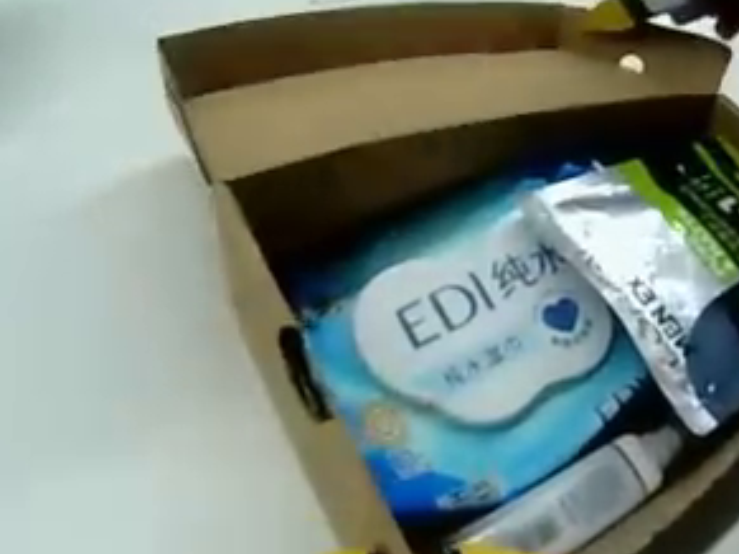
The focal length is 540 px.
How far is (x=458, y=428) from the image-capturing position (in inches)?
7.34

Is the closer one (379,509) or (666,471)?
(379,509)

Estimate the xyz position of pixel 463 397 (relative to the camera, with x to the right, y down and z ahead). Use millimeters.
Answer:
(34, 44, 191)

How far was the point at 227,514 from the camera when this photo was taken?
187 mm

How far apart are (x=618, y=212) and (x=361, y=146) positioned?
112mm

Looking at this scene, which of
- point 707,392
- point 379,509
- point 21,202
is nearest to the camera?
point 379,509

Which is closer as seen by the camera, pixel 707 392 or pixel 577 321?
pixel 707 392

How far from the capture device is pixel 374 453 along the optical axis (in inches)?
7.02

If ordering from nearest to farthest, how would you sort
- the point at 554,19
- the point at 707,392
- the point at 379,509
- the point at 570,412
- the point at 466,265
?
the point at 379,509
the point at 707,392
the point at 570,412
the point at 466,265
the point at 554,19

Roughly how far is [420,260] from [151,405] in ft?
0.43

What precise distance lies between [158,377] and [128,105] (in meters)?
0.23

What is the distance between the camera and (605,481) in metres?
0.17

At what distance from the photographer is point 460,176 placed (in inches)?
8.85

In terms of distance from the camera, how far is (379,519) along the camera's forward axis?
0.357 ft

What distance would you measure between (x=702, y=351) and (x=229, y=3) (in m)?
0.51

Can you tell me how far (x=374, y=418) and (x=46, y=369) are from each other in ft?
0.52

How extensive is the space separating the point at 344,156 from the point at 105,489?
0.16 metres

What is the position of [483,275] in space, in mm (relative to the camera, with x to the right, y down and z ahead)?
(45, -1, 210)

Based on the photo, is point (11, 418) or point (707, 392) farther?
point (11, 418)

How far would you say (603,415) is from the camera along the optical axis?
0.608 feet

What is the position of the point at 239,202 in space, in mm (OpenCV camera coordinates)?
(-45, -26, 183)

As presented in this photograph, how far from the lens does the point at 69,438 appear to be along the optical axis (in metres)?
0.20

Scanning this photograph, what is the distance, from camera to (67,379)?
21.7 centimetres
